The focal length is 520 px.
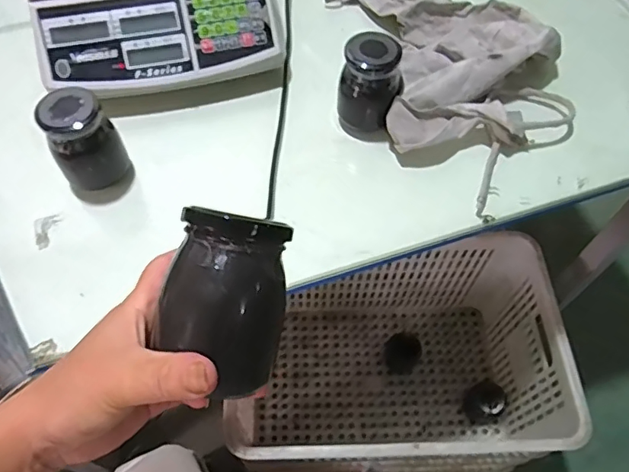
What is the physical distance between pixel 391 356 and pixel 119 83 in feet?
2.457

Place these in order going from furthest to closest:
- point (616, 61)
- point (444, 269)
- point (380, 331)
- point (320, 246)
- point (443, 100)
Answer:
point (380, 331) → point (444, 269) → point (616, 61) → point (443, 100) → point (320, 246)

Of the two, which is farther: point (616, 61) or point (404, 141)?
point (616, 61)

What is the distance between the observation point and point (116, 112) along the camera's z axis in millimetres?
599

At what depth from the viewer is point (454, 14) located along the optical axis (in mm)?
692

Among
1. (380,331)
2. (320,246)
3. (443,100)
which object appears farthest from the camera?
(380,331)

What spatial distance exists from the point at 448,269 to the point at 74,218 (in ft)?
2.214

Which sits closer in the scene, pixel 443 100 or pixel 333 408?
pixel 443 100

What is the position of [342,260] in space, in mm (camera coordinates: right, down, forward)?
(27, 24, 518)

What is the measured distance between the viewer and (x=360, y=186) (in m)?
0.567

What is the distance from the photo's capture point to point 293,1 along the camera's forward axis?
28.43 inches

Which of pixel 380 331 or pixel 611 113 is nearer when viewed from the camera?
pixel 611 113

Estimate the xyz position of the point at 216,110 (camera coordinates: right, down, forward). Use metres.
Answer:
(-0.115, -0.148, 0.614)

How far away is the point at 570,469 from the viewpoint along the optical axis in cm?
100.2

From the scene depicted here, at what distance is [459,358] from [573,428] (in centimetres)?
34.9

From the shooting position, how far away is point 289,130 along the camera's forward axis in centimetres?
60.2

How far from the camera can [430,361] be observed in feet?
3.547

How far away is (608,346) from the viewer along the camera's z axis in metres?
1.089

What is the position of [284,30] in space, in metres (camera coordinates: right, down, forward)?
(-0.040, -0.271, 0.690)

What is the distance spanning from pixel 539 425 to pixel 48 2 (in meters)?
0.933

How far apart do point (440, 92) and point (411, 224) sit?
163 mm

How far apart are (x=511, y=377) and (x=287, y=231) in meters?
0.853

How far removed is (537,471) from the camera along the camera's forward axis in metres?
0.953
